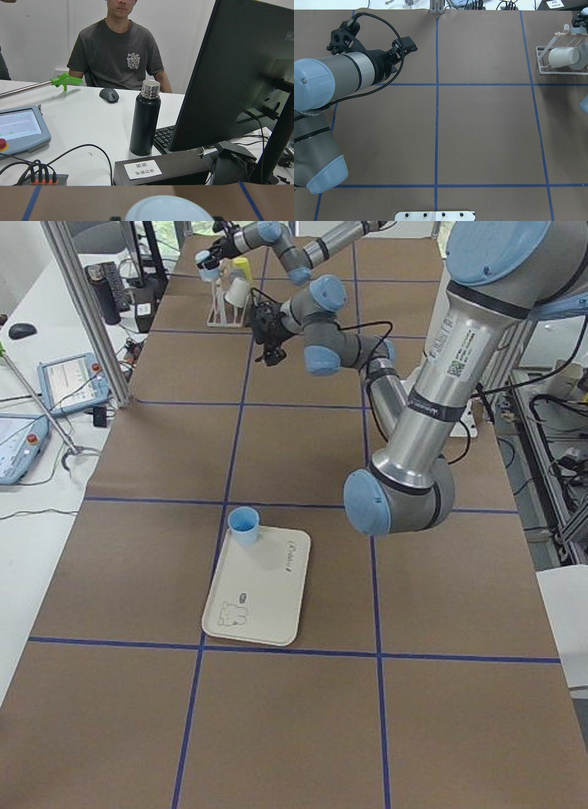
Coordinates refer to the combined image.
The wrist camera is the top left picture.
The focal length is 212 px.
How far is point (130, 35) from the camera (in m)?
1.222
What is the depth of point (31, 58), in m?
2.067
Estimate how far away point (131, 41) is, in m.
1.231
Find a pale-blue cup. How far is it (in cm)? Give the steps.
Position in the image: (165, 210)
Endpoints: (130, 208), (202, 208)
Span in the image = 202 − 130 = 72 px
Real span ≈ 6.2 cm
Depth = focal length × real span / span in the image = 212 × 6.2 / 72 = 18.3 cm
